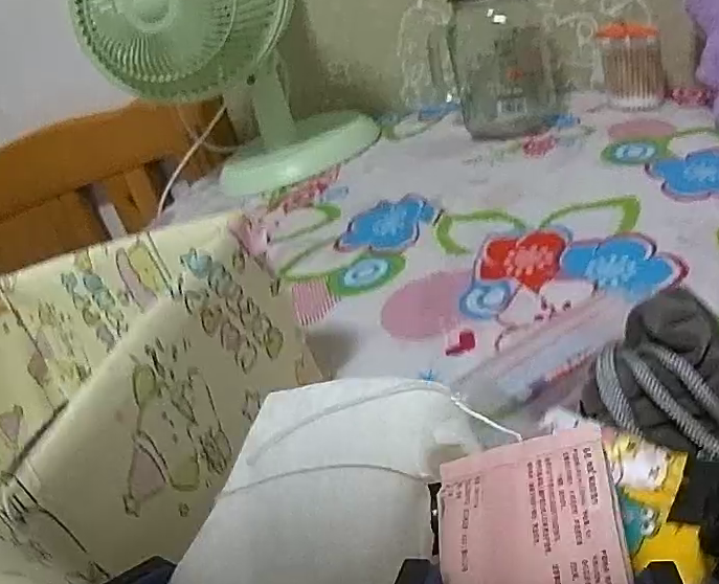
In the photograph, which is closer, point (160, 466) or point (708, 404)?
point (708, 404)

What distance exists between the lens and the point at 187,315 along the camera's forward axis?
22.0 cm

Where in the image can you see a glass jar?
[501, 57]

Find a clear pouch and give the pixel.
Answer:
(533, 350)

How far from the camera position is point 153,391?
0.199 metres

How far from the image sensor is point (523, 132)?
1.728 feet

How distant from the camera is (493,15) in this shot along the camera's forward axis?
1.596 feet

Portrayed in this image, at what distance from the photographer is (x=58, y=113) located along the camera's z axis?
0.879 m

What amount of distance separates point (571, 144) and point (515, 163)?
51mm

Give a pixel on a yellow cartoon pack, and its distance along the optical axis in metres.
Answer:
[647, 486], 0.171 metres

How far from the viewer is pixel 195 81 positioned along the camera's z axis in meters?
0.538

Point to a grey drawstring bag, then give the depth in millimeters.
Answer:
(678,371), 176 millimeters

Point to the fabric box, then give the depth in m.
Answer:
(83, 423), 0.173 m

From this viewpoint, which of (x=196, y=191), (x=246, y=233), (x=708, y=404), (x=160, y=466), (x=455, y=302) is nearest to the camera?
(x=708, y=404)

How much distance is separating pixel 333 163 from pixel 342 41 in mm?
184

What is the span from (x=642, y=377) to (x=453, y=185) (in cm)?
31.0

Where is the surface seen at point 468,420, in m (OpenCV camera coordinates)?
(0.027, 0.032, 0.158)

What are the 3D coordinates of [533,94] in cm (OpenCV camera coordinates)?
(13.6, -17.0, 51.4)

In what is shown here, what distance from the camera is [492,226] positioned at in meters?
0.398

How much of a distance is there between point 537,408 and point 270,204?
38.5 cm

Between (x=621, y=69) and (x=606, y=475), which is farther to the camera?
(x=621, y=69)

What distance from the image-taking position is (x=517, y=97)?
1.676ft

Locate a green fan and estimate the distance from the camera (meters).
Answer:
(177, 4), 0.481 meters
